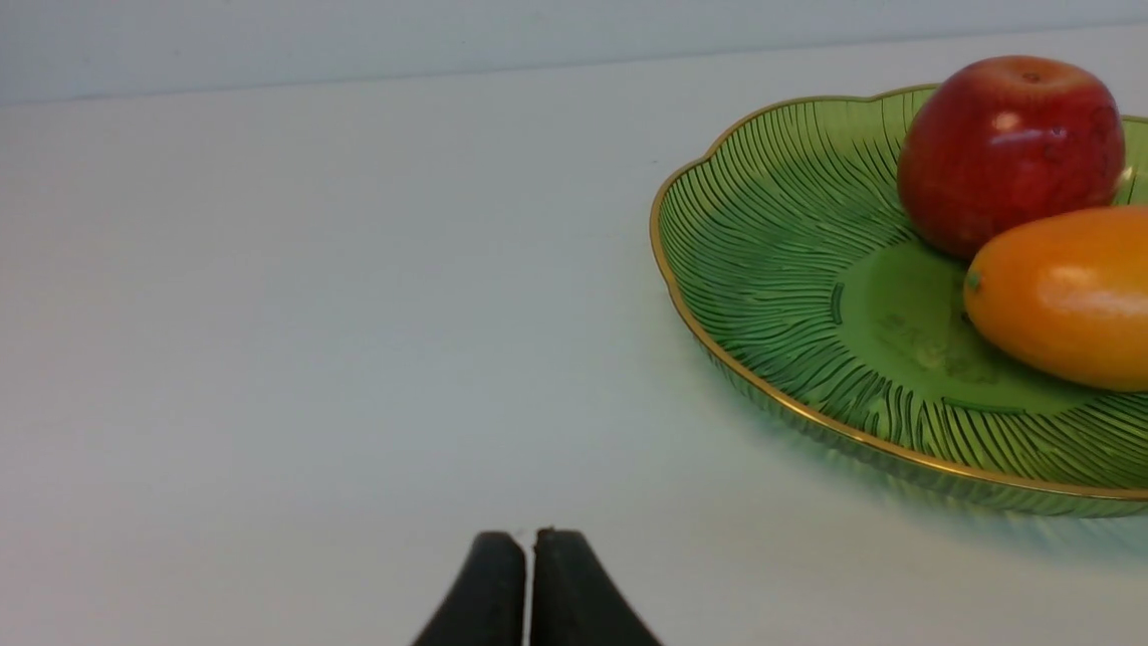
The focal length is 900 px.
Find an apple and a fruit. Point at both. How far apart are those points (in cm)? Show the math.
Apple: pixel (1006, 150), depth: about 33.4 cm
Fruit: pixel (1069, 295), depth: about 29.3 cm
Offset across the image: about 5.7 cm
Depth offset = 33.4 - 29.3 = 4.1 cm
Total distance = sqrt(offset across the image^2 + depth offset^2) = sqrt(5.7^2 + 4.1^2) = 7.0 cm
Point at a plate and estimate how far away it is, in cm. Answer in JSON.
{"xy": [765, 292], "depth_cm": 36.2}
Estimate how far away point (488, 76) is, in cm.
54.7
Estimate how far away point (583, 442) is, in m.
0.314
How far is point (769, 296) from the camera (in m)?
0.362
